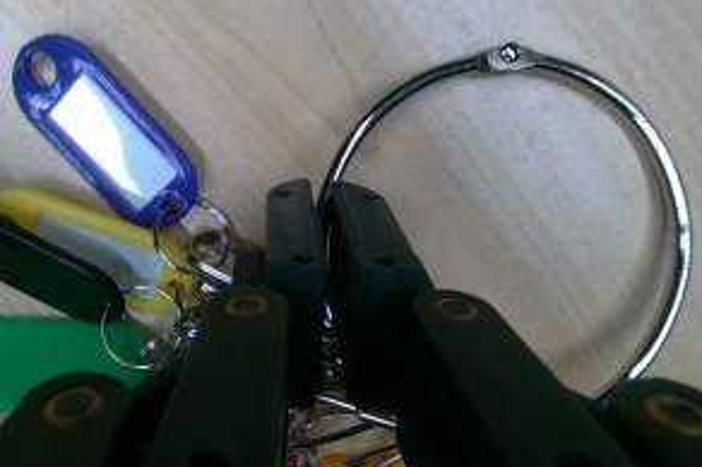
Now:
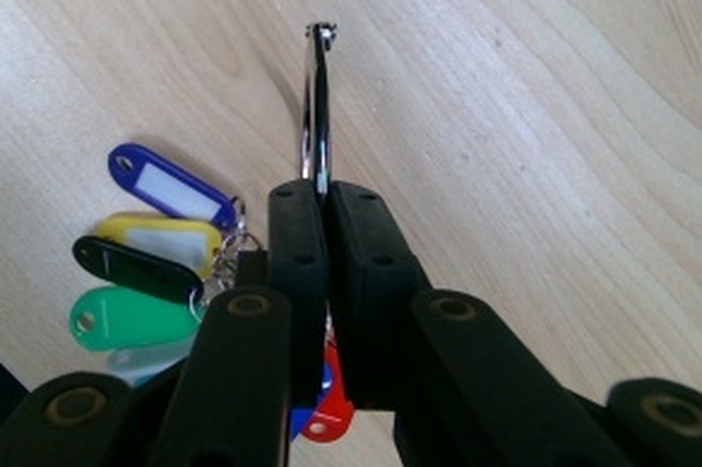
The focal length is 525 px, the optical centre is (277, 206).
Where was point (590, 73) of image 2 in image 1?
out of view
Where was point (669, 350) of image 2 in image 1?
out of view
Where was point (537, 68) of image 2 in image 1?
out of view
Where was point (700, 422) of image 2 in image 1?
on the gripper
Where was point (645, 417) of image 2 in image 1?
on the gripper
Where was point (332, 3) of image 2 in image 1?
out of view
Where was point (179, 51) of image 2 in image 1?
out of view
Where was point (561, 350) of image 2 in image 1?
out of view
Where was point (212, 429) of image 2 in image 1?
on the gripper
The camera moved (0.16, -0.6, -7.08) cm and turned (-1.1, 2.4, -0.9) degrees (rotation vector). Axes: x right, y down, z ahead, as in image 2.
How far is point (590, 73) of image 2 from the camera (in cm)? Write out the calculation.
Same point in image 1: out of view, so can't triangulate
Estimated depth ≈ 18.9 cm
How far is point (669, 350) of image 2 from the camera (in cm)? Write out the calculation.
Same point in image 1: out of view, so can't triangulate
Estimated depth ≈ 21.5 cm
